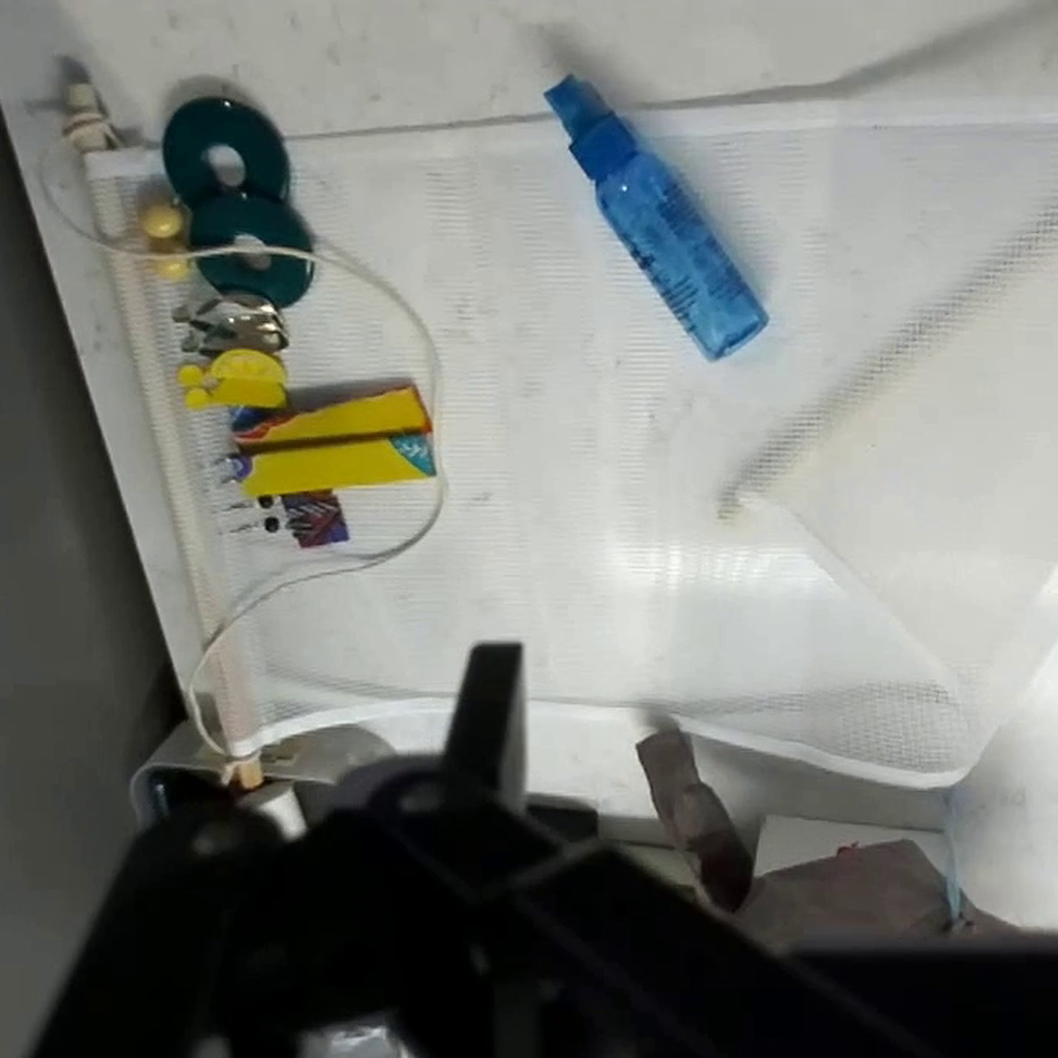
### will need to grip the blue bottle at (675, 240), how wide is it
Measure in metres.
I'd say 0.035 m.

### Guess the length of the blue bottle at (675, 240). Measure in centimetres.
I'd guess 12.5 cm.

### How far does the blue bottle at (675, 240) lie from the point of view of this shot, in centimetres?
Close to 44.9 cm.

